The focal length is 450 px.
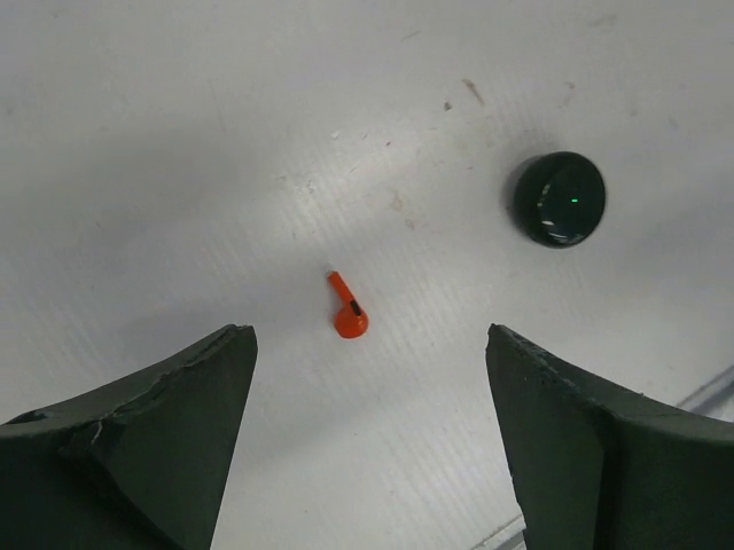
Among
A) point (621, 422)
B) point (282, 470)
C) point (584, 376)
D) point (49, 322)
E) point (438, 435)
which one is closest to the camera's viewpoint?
point (621, 422)

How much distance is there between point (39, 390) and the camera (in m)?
0.190

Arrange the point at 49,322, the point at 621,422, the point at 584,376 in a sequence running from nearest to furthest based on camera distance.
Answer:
the point at 621,422, the point at 584,376, the point at 49,322

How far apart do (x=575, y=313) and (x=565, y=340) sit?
1.7 cm

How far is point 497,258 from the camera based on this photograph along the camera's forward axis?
0.238 m

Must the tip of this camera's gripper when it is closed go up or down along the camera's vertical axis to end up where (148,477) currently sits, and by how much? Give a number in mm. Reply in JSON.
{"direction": "down", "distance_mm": 19}

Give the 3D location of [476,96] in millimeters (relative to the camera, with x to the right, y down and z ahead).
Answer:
(54, -90, 221)

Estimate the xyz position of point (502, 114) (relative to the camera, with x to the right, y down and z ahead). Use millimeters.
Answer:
(69, -84, 227)

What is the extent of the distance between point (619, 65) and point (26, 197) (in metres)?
0.292

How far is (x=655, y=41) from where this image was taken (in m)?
0.244

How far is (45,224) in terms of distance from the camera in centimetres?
18.1

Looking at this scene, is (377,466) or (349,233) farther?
(377,466)

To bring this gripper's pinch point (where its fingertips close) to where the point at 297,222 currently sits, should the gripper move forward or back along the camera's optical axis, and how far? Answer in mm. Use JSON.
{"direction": "forward", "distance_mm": 58}

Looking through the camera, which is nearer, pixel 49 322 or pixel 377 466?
pixel 49 322

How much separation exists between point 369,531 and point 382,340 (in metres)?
0.108

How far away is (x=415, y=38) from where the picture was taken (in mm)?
209

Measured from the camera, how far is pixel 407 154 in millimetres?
217

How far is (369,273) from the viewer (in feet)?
0.724

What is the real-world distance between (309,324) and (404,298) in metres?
0.049

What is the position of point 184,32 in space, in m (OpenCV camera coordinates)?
(-0.076, -0.102, 0.184)

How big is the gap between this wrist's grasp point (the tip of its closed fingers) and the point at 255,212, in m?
0.088

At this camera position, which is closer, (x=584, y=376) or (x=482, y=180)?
(x=584, y=376)

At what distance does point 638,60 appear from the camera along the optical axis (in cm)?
24.3

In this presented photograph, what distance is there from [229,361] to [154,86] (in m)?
0.127

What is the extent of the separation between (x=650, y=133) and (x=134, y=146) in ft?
0.877

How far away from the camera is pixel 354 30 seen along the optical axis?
0.661 feet

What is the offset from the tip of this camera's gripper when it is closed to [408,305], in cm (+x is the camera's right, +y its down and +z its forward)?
(2.1, -0.5, 7.9)
